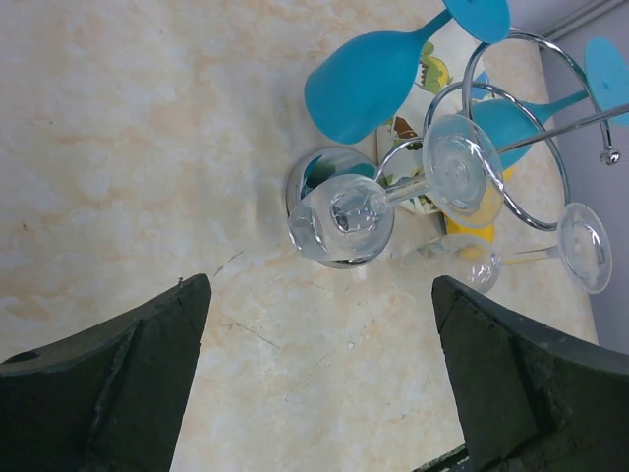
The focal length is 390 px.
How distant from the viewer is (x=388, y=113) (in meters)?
0.349

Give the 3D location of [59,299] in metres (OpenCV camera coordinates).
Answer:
(-0.210, 0.051, 0.306)

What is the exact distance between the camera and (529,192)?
700 mm

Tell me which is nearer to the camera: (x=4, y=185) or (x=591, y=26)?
(x=4, y=185)

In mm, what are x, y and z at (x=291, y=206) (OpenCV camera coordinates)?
(-31, -33, 420)

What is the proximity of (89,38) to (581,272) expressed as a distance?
46.0 cm

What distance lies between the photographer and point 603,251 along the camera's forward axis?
29.5 centimetres

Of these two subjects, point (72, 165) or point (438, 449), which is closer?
point (72, 165)

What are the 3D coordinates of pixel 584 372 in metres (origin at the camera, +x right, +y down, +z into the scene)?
(0.044, 0.023, 0.063)

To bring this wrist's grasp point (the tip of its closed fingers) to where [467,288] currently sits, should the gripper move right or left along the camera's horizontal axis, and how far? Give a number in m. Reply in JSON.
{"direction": "right", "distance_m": 0.048}

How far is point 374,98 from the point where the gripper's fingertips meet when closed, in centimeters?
23.0

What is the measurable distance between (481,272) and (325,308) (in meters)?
0.170

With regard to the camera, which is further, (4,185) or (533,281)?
(533,281)

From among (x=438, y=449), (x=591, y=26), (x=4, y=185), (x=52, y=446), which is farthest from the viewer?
(x=591, y=26)

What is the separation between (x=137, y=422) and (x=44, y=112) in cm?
33.1

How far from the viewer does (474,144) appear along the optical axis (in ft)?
0.756

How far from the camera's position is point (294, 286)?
16.47 inches

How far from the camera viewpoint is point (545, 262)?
2.272 ft

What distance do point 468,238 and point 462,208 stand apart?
163 millimetres

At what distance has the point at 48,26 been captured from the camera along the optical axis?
33.3 cm

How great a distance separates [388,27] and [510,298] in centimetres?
46.4

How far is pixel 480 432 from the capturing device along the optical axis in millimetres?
106

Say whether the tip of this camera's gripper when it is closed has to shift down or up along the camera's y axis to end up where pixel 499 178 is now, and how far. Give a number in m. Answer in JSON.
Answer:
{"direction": "up", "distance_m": 0.055}

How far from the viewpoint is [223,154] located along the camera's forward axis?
399 millimetres

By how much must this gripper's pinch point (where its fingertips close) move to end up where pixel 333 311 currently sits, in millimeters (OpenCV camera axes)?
(15, 66, 291)

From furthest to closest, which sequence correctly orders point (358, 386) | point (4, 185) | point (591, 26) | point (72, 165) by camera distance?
point (591, 26) > point (358, 386) > point (72, 165) > point (4, 185)

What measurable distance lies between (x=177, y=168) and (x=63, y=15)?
164 millimetres
